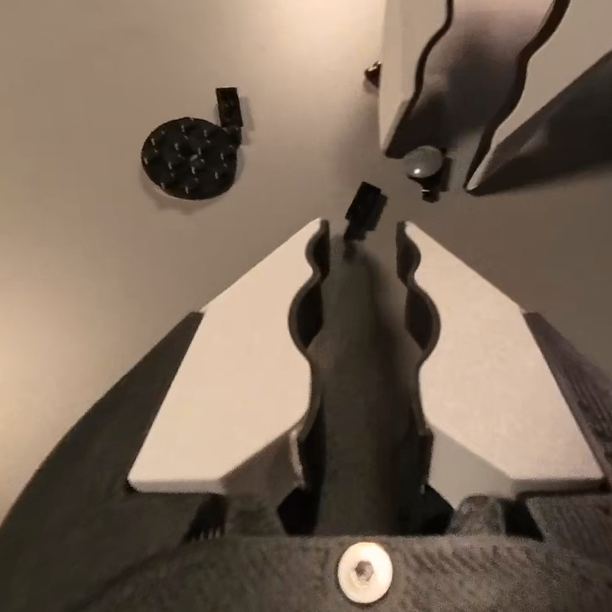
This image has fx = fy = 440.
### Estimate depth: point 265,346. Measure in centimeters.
Estimated at 8.9 centimeters.

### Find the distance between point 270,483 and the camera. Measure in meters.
Point 270,483 sits about 0.071 meters away.

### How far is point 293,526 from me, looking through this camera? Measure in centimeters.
About 13.6 centimeters.

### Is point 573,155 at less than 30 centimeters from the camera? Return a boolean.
true

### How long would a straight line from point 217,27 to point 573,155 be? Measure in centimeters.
Approximately 16.1 centimeters.

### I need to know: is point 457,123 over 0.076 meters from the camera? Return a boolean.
true

